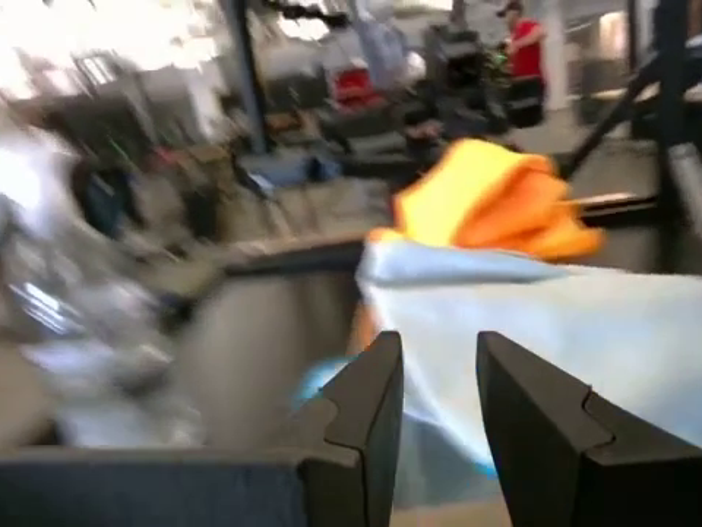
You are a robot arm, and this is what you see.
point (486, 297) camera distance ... 9.6 inches
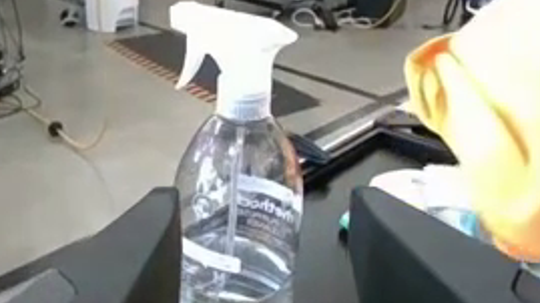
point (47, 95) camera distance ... 122.3 inches
